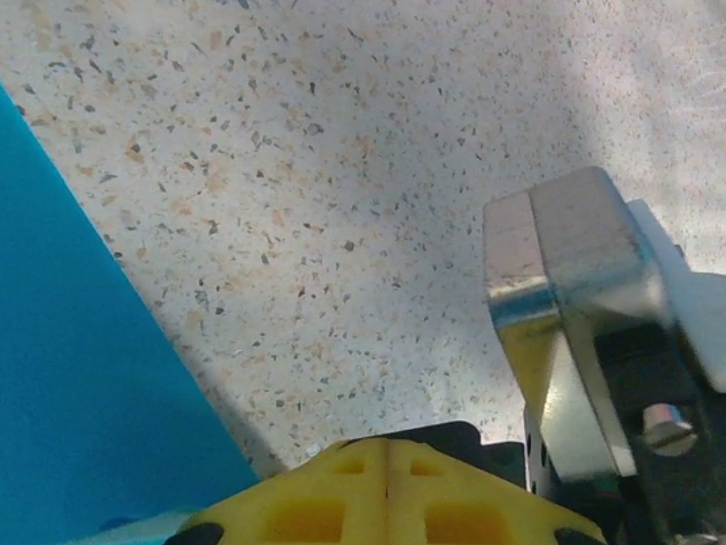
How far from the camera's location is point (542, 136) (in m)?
0.246

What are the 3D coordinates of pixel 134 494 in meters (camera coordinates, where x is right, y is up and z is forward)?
(-0.052, -0.050, 0.120)

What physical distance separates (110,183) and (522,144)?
176mm

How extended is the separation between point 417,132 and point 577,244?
0.123 m

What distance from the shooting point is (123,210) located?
12.1 centimetres

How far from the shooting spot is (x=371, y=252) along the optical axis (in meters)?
0.173

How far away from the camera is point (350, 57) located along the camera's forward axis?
166 millimetres

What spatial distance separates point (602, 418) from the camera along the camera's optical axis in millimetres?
68

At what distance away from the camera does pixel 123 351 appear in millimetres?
120

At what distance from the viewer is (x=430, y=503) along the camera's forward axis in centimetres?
7.0

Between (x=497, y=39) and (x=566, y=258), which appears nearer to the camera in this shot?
(x=566, y=258)

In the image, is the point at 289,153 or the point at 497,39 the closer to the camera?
the point at 289,153

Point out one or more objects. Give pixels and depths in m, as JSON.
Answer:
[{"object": "sheet", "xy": [27, 361], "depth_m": 0.107}]

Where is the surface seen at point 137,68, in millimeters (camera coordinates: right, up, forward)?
(-52, 47, 123)

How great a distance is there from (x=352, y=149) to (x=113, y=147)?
0.072m

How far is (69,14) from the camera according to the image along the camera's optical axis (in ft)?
0.371

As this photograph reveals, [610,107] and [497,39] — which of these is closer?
[497,39]

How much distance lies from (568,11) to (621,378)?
10.12 inches
